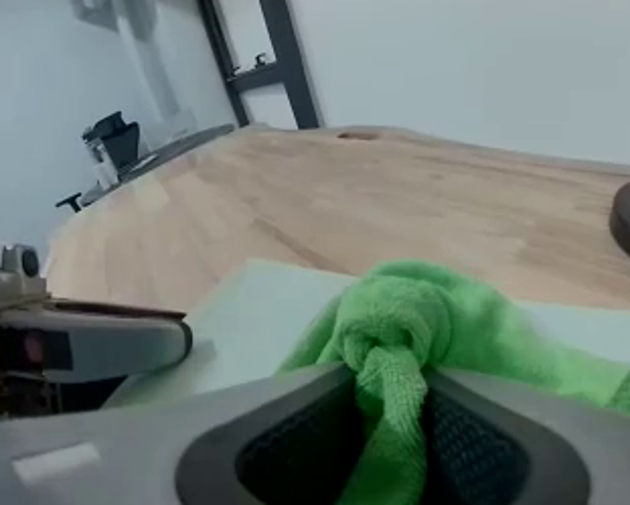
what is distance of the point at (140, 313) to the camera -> 7 inches
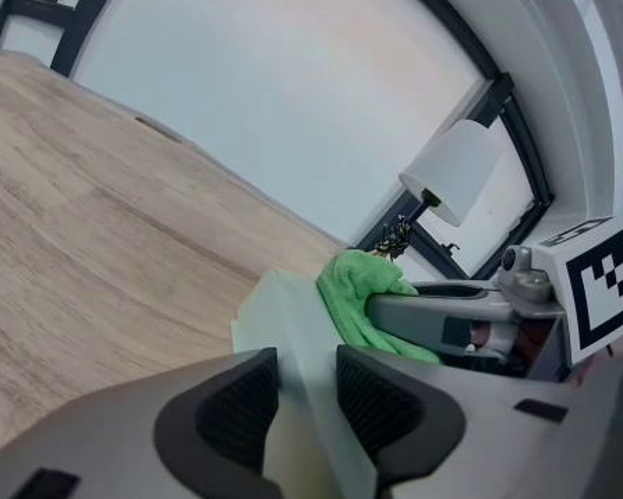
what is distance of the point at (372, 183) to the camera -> 34 inches
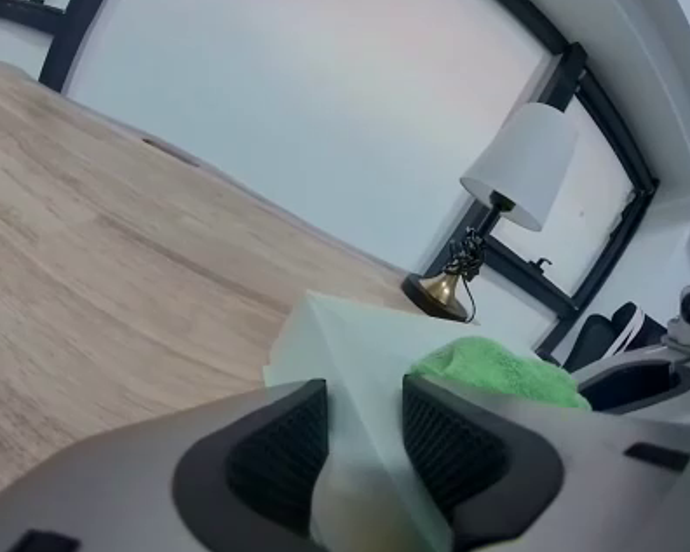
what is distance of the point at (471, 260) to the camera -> 16 inches
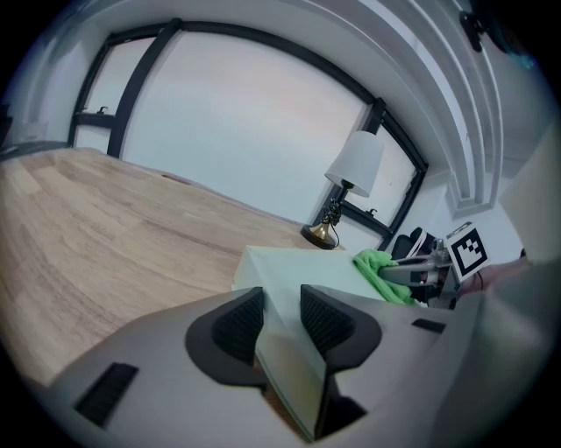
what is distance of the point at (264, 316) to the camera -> 4 inches
